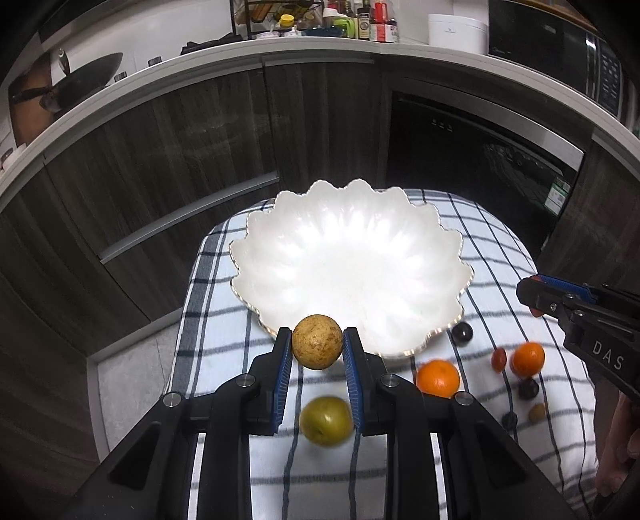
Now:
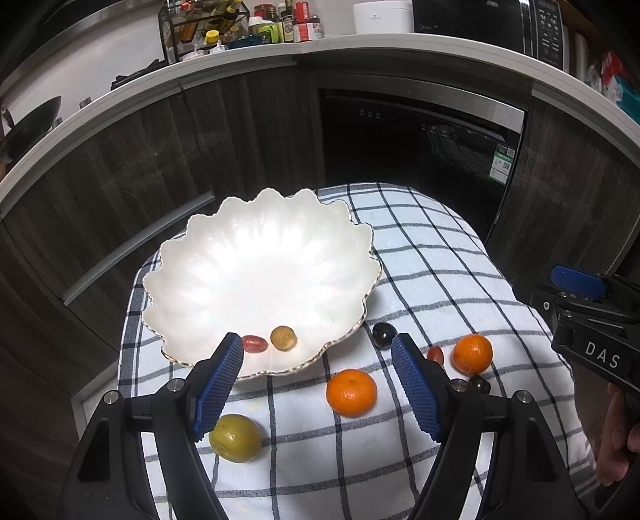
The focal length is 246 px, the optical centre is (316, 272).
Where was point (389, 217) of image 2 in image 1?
[461, 227]
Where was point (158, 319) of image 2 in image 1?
[246, 289]
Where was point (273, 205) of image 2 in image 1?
[363, 196]
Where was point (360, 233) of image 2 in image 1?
[450, 238]
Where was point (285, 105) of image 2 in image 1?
[358, 99]
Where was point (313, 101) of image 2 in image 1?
[384, 101]
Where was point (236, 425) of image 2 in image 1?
[337, 406]
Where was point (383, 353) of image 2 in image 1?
[459, 349]
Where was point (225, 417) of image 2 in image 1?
[322, 399]
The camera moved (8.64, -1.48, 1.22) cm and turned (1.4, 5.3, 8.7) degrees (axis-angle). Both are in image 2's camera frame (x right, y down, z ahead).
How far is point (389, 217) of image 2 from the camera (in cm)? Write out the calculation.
Match in image 1: (461, 227)
Lens distortion: too large to triangulate
Depth ≈ 39.7 cm
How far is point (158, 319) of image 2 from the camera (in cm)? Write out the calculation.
Match in image 1: (246, 289)
Lens distortion: too large to triangulate
Depth ≈ 23.0 cm
